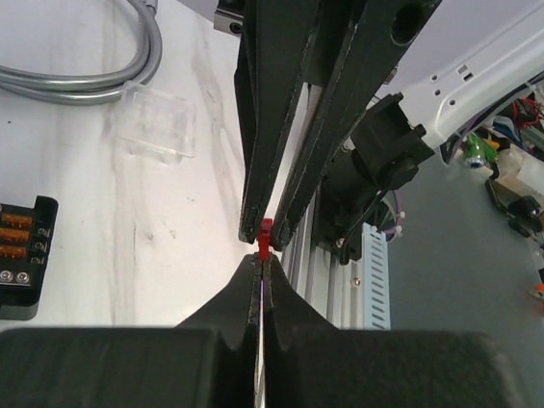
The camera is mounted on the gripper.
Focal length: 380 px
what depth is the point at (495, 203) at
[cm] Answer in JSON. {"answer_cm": 78.1}
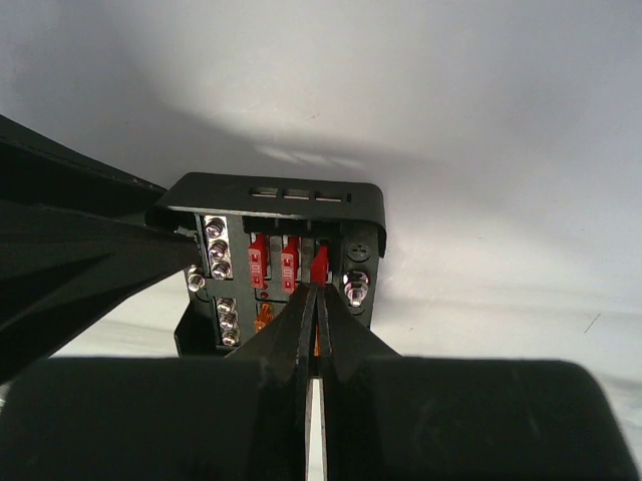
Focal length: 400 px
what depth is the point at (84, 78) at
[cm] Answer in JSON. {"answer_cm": 15.1}
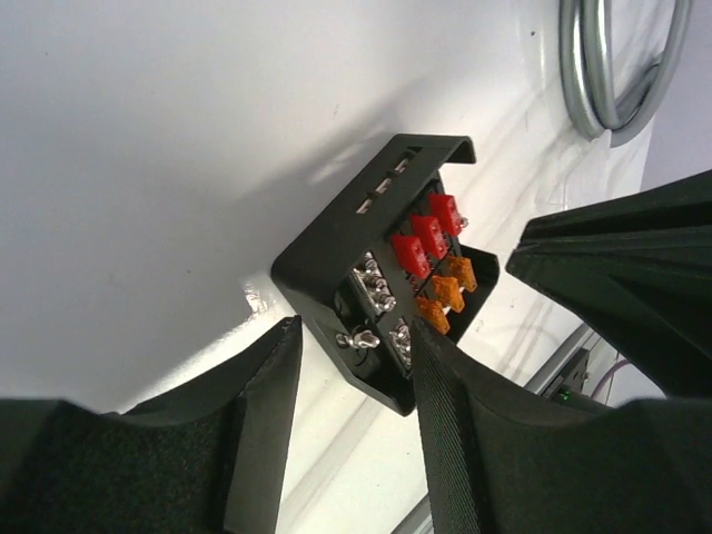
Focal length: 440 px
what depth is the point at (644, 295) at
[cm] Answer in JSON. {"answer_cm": 12.6}
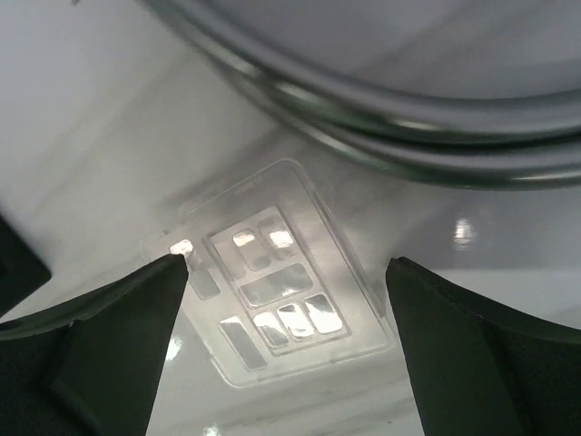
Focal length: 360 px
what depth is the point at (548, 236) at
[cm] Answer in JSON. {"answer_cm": 13.2}
